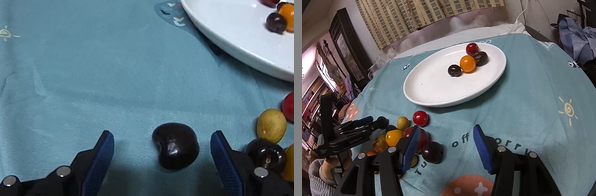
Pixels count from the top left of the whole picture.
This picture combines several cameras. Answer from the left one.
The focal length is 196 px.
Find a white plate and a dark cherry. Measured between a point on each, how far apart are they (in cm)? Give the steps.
White plate: at (225, 17), depth ≈ 24.6 cm
Dark cherry: at (176, 150), depth ≈ 11.4 cm
Gap across the image ≈ 15.1 cm
Depth gap = 24.6 − 11.4 = 13.2 cm
Total distance = √(gap across the image² + depth gap²) = √(15.1² + 13.2²) = 20.1 cm
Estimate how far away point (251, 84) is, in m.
0.174
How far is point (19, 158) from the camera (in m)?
0.109
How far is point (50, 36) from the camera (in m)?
0.217
